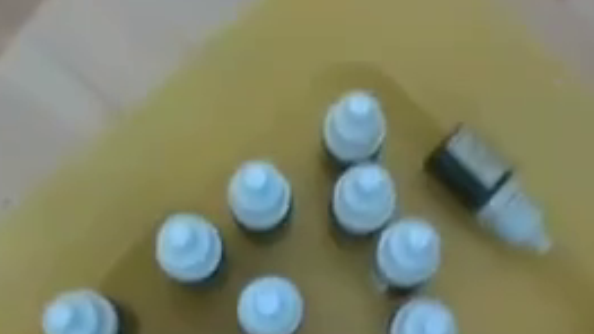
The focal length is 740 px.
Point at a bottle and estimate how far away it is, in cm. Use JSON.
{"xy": [258, 192], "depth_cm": 19.8}
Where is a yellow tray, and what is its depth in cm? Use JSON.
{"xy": [378, 21], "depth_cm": 25.4}
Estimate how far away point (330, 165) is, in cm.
24.5
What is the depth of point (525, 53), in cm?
25.7
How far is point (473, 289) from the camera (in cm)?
24.3
